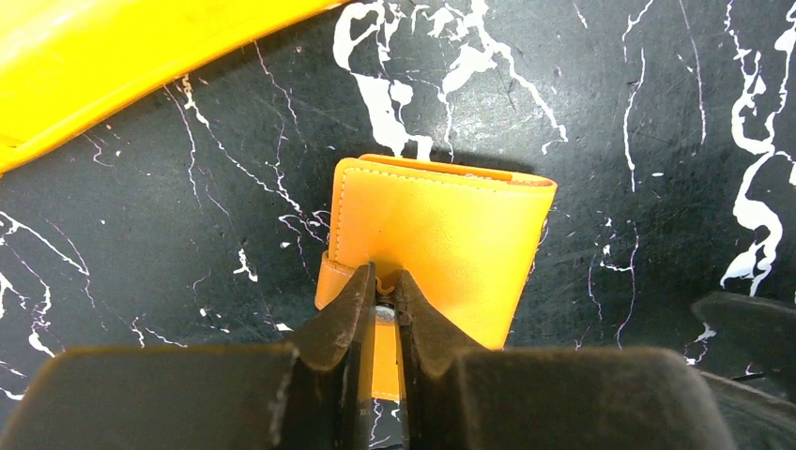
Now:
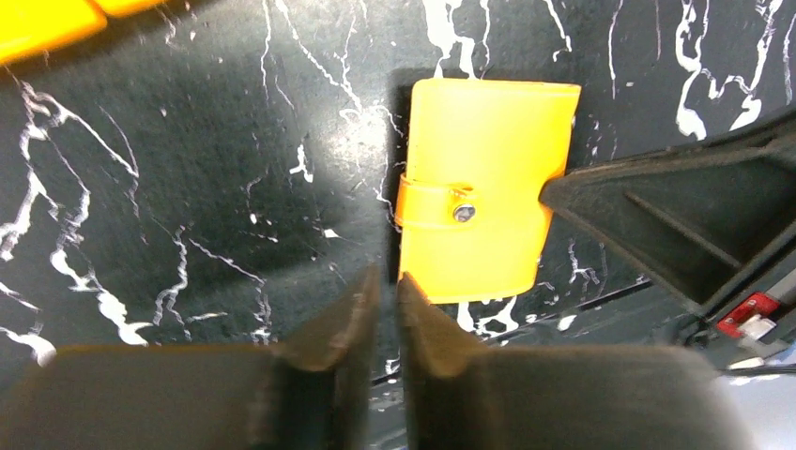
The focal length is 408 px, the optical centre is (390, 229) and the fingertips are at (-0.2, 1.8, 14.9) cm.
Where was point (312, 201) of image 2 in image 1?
[259, 298]
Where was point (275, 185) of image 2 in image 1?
[219, 283]
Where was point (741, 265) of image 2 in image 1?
out of view
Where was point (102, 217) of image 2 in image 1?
[64, 308]
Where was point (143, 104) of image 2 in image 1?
[82, 215]
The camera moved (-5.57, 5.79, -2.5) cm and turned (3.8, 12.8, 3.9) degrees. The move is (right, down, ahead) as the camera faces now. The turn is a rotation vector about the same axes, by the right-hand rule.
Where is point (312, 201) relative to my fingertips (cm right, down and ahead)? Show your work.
In image 1: (259, 298)
Lens distortion: small
Without the rotation = (259, 298) rotated by (-3.8, -12.8, -3.9) degrees = (153, 348)
Parallax in x = 153 - 312 = -159 px
Pixels from centre = 153 - 390 = -237 px
Depth = (focal length · move right - pixels from centre · move ahead) / parallax = (408 · (-5.57) - (-237) · (-2.5)) / (-159) = (-2272.56 - 592.5) / (-159) = -2865.06 / (-159) = 18.0 cm
Right of the camera = (x - centre x) · depth / focal length = (312 - 390) · 18.0 / 408 = -3.4 cm
Down from the camera = (y - centre y) · depth / focal length = (201 - 229) · 18.0 / 408 = -1.2 cm
Offset = (right, down, depth) - fingertips = (-3.4, -1.2, 18.0) - (-0.2, 1.8, 14.9) = (-3.2, -3.0, 3.1) cm
Would closing now pinch that exact spot? no
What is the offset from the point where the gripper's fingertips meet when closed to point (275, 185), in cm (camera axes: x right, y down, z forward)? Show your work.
In image 1: (219, 283)
Lens distortion: small
Without the rotation = (219, 283) rotated by (-3.8, -12.8, -3.9) degrees = (101, 337)
Parallax in x = 101 - 275 = -174 px
Pixels from centre = 101 - 390 = -289 px
Depth = (focal length · move right - pixels from centre · move ahead) / parallax = (408 · (-5.57) - (-289) · (-2.5)) / (-174) = (-2272.56 - 722.5) / (-174) = -2995.06 / (-174) = 17.2 cm
Right of the camera = (x - centre x) · depth / focal length = (275 - 390) · 17.2 / 408 = -4.8 cm
Down from the camera = (y - centre y) · depth / focal length = (185 - 229) · 17.2 / 408 = -1.9 cm
Offset = (right, down, depth) - fingertips = (-4.8, -1.9, 17.2) - (-0.2, 1.8, 14.9) = (-4.6, -3.7, 2.3) cm
Would closing now pinch that exact spot? no
